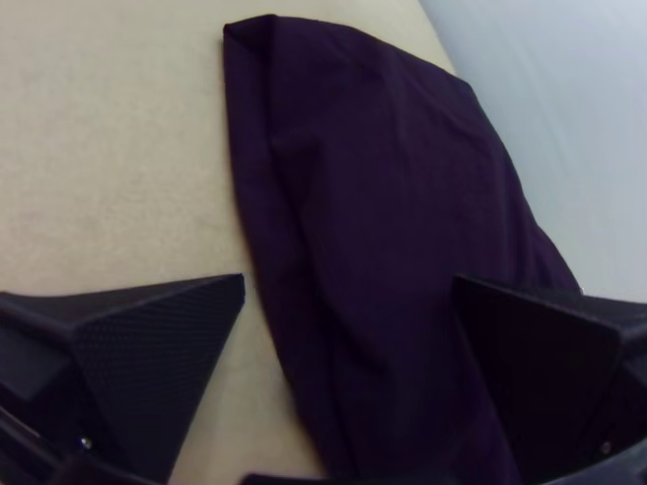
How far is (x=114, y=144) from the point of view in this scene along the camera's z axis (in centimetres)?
9.7

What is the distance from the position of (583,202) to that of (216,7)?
43.1 cm

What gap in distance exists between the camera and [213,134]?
12.5cm

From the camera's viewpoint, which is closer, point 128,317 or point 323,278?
point 128,317

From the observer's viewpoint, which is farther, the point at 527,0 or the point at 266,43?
the point at 527,0

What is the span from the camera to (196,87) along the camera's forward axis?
123 millimetres

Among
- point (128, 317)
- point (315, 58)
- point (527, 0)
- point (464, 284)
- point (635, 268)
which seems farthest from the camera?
point (527, 0)

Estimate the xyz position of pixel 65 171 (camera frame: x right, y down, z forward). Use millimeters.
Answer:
(-83, -19, 83)

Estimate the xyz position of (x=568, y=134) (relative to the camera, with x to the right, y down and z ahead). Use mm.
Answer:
(309, -128, 330)

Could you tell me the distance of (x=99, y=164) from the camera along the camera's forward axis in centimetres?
9.2

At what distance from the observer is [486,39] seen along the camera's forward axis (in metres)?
0.38

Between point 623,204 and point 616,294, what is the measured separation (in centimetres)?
11.3

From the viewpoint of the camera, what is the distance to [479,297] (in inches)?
3.43

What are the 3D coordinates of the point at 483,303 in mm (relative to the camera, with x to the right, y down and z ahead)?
(44, 18, 85)

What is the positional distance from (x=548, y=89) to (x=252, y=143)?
0.42 meters

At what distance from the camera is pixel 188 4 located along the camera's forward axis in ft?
0.42

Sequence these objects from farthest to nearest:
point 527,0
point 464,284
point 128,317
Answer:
point 527,0 > point 464,284 > point 128,317

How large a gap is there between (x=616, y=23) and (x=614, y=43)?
0.03 metres

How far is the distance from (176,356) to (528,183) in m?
0.44

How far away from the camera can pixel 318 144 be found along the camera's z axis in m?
0.12

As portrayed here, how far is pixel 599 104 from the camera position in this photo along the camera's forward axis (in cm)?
29.1

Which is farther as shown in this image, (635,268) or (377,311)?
(635,268)

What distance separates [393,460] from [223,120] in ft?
0.47
